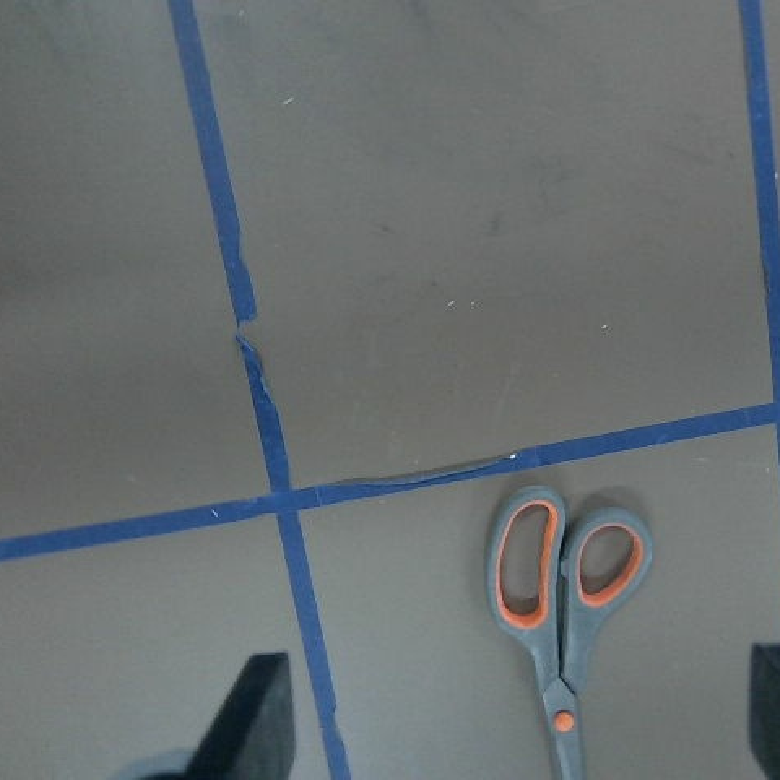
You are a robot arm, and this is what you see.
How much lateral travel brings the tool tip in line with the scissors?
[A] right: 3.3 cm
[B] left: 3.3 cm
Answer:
A
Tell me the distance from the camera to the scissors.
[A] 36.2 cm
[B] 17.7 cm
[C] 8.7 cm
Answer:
A
